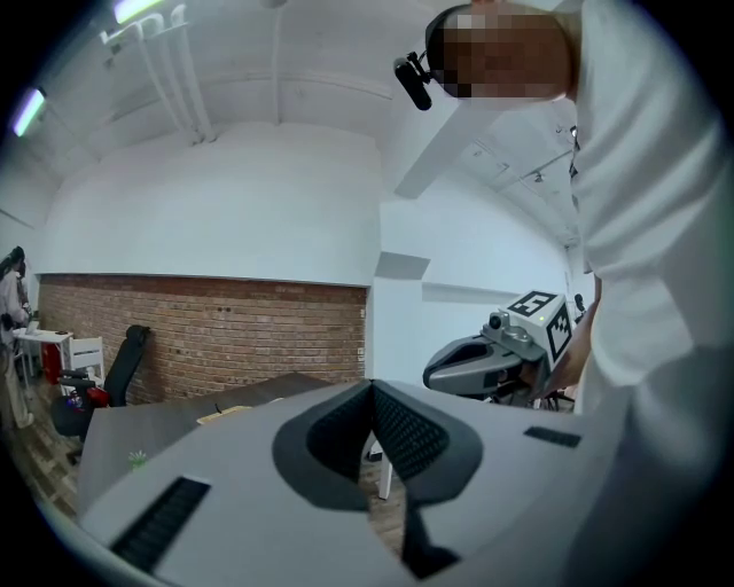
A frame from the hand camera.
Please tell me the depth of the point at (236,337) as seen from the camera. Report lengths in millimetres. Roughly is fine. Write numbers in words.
one thousand forty-nine millimetres
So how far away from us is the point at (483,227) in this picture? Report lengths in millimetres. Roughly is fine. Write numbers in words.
one thousand seven hundred sixty-one millimetres
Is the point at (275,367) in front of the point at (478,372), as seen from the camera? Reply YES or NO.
NO
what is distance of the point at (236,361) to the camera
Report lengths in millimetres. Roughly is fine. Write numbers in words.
one thousand twenty-six millimetres
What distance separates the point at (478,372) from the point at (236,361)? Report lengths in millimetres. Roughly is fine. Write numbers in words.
one thousand four hundred thirty-two millimetres
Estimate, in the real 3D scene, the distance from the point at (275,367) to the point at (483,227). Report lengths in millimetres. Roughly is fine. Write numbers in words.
two thousand five hundred twelve millimetres
